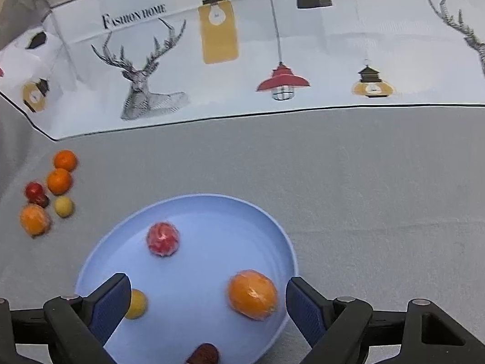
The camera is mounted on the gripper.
Which border of the image, left or right, is farther from the red fruit located at (162, 238)?
A. left
B. right
Answer: B
To bring the red fruit located at (162, 238) toward the orange located at (251, 291), should the gripper drag it leftward in the image?
A. no
B. yes
Answer: A
Along the camera's left-right direction, which way would the orange located at (251, 291) have to move to get farther from the small tan-yellow round fruit located at (142, 306): right or left?
A. right
B. left
Answer: A
